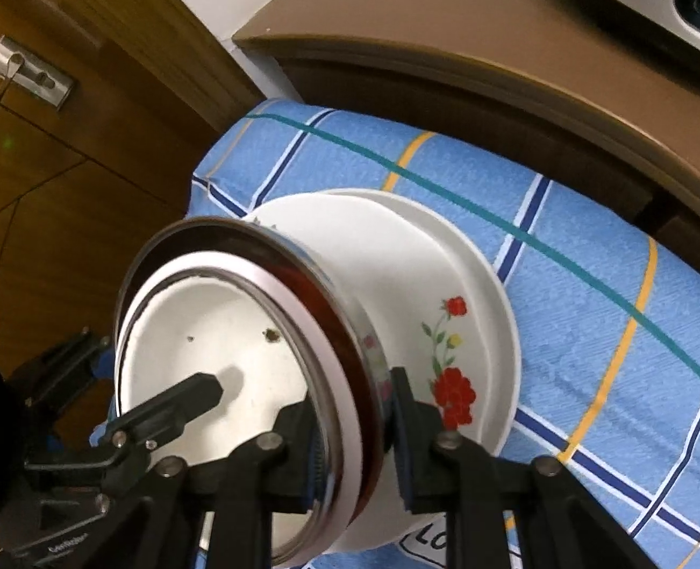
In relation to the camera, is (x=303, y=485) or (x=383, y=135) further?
(x=383, y=135)

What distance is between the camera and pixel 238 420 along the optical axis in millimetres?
139

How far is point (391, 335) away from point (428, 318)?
0.065ft

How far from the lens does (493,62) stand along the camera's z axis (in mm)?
139

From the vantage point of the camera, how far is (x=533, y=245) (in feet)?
0.501

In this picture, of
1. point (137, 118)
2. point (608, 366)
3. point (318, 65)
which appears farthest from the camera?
point (137, 118)

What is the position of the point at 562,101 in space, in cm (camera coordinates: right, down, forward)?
(11.2, -9.9, 12.8)

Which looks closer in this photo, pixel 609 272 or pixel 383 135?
pixel 609 272

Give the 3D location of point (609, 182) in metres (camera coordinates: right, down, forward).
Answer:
(0.163, -0.067, 0.152)

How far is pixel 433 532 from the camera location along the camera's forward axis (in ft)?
0.430

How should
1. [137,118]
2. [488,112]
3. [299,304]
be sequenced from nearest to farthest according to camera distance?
[299,304] < [488,112] < [137,118]

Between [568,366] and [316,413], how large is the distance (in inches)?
4.98

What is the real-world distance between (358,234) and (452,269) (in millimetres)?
48

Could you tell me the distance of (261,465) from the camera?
6.7 cm

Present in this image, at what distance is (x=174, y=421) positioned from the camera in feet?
0.354

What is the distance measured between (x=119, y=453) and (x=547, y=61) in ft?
0.895

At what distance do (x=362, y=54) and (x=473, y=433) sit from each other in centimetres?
23.7

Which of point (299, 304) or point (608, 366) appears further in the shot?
point (608, 366)

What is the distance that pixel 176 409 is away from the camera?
110 mm

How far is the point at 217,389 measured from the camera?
12.4cm

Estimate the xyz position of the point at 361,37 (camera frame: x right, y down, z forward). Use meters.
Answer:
(0.007, -0.167, 0.176)

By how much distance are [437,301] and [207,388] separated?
4.02 inches

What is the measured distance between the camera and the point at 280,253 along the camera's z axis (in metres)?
0.092
